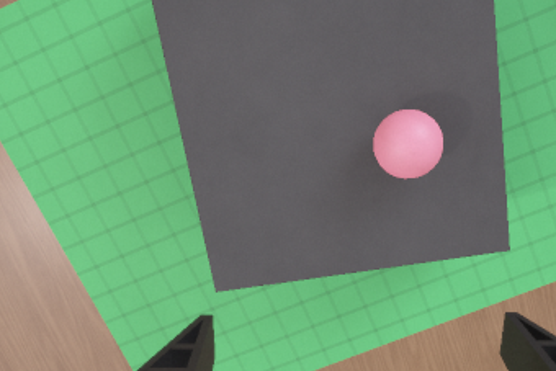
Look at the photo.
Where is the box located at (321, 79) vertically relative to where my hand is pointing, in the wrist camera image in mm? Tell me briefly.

34 mm up in the wrist view.

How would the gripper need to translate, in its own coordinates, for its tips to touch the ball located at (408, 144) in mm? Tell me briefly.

The fingertips need to go 45 mm to the right, 4 mm up and 184 mm forward.

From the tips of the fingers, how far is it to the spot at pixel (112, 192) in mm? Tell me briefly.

About 363 mm.

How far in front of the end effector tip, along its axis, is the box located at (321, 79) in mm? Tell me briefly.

Roughly 226 mm ahead of the tips.

